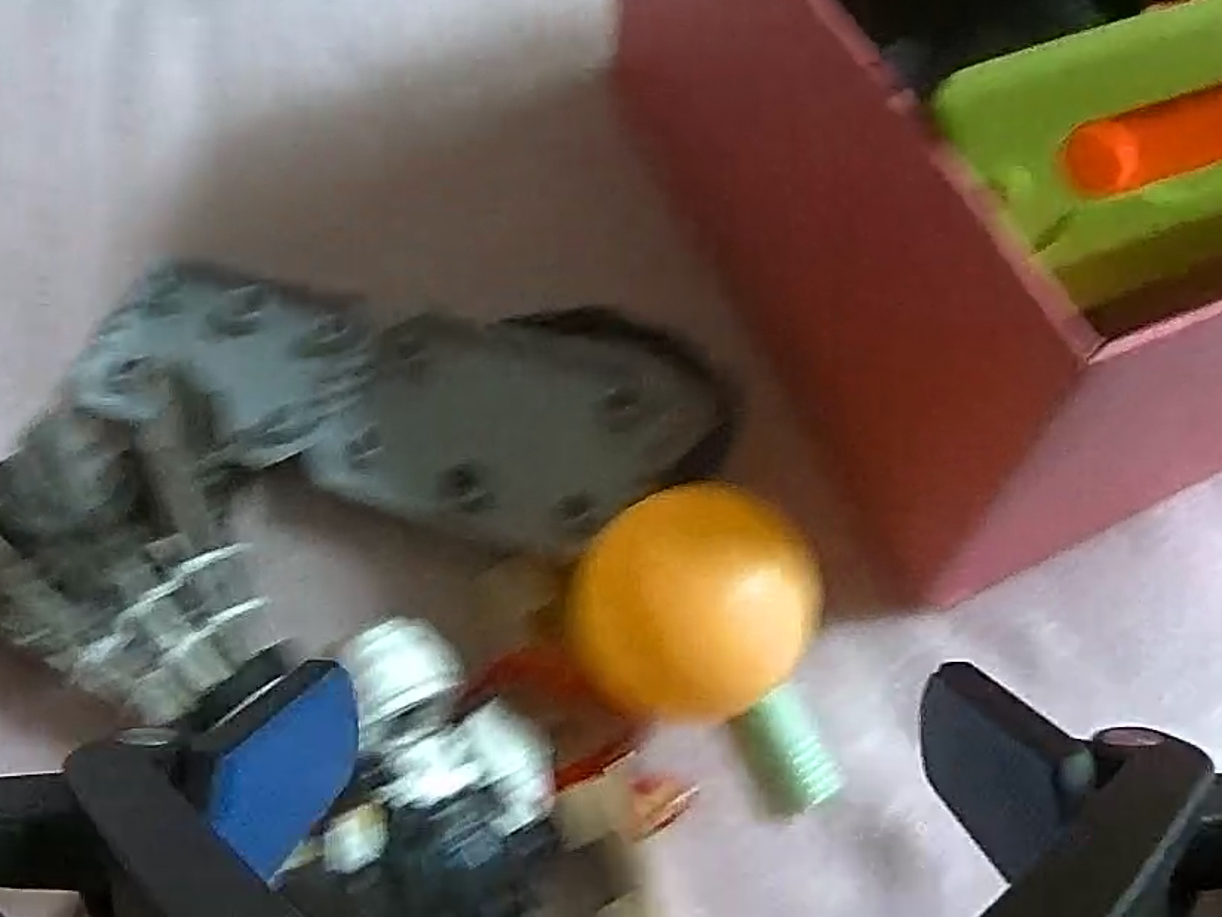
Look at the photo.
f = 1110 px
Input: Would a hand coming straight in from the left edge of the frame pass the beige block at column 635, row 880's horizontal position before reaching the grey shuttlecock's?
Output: No.
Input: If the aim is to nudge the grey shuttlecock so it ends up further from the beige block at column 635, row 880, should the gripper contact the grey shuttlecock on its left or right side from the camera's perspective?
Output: Right.
